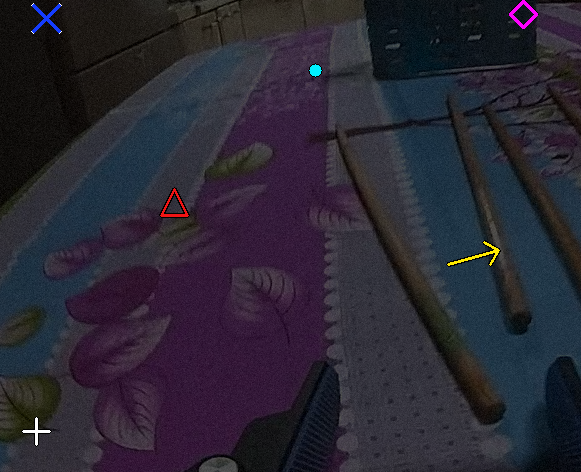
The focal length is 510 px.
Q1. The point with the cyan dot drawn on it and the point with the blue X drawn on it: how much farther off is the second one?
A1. Roughly 12.6 inches

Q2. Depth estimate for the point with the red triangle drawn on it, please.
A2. Roughly 11.3 inches

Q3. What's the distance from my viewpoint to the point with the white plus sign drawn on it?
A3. Roughly 6.1 inches

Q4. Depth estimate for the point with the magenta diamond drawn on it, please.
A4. Roughly 14.4 inches

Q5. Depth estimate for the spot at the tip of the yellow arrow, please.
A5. Roughly 6.7 inches

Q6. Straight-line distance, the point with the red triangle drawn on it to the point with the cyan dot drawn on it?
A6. Roughly 10.5 inches

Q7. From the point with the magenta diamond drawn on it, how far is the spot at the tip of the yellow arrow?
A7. Roughly 11.6 inches

